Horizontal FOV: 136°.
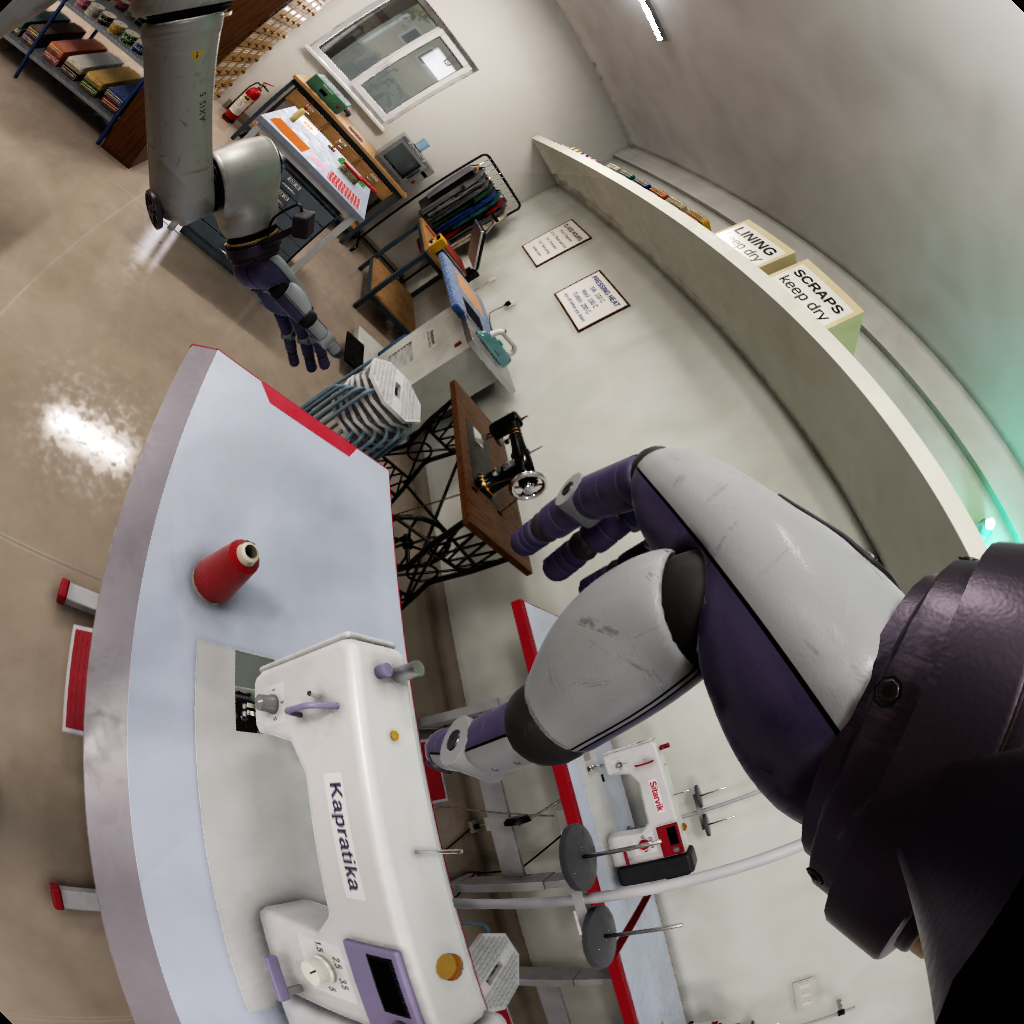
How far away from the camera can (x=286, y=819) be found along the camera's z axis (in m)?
0.394

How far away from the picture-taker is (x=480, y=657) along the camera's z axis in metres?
2.033

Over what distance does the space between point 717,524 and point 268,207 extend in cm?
47.7

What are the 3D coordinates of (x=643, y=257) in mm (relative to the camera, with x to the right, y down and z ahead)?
(932, -1804, 2595)

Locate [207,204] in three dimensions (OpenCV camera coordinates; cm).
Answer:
(-28.0, -28.3, 25.4)

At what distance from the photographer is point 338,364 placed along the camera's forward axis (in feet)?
8.114

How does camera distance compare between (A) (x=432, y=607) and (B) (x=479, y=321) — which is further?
(B) (x=479, y=321)

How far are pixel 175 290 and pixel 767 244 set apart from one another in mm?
2749

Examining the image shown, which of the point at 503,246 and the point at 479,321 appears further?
the point at 503,246

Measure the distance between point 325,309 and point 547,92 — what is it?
3.132 metres

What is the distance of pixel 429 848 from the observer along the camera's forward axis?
296 mm

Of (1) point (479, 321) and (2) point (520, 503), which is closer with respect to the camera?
(2) point (520, 503)

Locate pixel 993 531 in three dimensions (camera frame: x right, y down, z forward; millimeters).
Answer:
(2067, 84, 1009)

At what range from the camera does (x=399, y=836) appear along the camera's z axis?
279 mm

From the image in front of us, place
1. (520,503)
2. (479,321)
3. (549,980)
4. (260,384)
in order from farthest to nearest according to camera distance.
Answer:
(479,321)
(520,503)
(549,980)
(260,384)

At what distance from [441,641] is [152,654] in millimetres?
1885

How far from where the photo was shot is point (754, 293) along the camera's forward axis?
1.420 meters

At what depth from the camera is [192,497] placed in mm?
497

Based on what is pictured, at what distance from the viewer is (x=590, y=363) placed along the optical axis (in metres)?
2.430

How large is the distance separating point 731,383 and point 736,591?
225.8cm

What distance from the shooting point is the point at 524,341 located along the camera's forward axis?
279.3cm

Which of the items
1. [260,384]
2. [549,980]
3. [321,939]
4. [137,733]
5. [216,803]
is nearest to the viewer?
[321,939]

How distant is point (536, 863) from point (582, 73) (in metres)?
5.965
